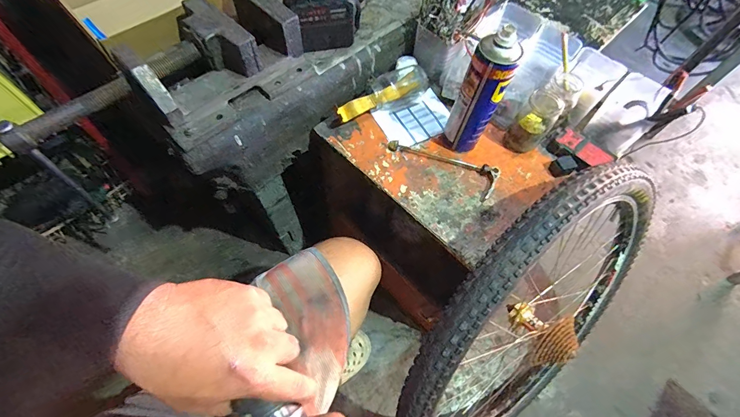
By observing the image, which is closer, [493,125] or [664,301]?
[493,125]

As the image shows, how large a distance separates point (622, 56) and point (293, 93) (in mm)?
1512

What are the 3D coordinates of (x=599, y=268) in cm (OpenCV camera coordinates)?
(49.6, 12.9, 74.7)

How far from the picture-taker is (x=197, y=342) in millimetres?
257

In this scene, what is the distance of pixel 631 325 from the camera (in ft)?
3.194

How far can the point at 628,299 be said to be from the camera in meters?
1.008

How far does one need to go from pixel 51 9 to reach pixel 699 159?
76.94 inches

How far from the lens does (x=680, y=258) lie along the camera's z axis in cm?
108.5

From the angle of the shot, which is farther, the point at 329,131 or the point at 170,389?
the point at 329,131

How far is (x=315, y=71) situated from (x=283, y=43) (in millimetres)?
67

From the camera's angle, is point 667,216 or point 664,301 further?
point 667,216

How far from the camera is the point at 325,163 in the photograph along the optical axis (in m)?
0.743

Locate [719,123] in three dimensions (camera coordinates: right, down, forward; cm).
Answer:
(139.6, -33.8, 138.0)

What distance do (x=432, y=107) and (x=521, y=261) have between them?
376mm

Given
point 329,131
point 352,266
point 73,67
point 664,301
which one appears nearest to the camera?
point 352,266

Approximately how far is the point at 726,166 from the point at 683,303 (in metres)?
0.633

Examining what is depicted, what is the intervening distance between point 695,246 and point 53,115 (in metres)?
1.604

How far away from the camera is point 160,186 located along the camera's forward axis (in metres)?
1.156

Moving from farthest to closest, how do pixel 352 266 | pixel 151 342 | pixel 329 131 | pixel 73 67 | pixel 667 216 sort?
pixel 667 216 → pixel 73 67 → pixel 329 131 → pixel 352 266 → pixel 151 342

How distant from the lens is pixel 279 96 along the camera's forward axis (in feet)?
1.892

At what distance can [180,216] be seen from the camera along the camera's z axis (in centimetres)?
125.2

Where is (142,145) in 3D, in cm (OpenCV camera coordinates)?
(-67.9, -18.7, 103.2)

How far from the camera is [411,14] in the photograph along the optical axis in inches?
27.88
